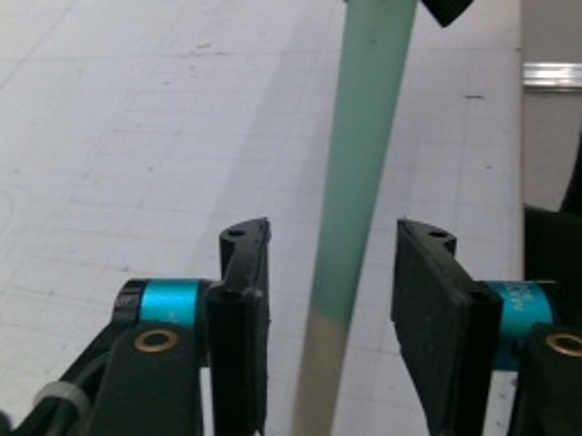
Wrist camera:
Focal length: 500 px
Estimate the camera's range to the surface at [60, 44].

41.3 cm

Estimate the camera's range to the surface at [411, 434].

17.6 cm

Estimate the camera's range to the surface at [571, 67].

107.4 cm

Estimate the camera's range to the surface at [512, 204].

22.7 cm

